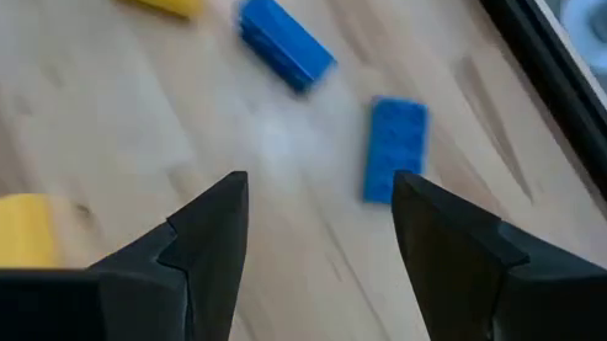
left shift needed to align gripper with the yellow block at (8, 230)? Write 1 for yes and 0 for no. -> 1
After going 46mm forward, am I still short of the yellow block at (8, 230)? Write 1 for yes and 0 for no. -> 1
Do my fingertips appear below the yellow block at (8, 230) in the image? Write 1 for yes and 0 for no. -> 0
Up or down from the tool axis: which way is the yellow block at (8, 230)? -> down
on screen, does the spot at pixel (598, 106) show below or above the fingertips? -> above
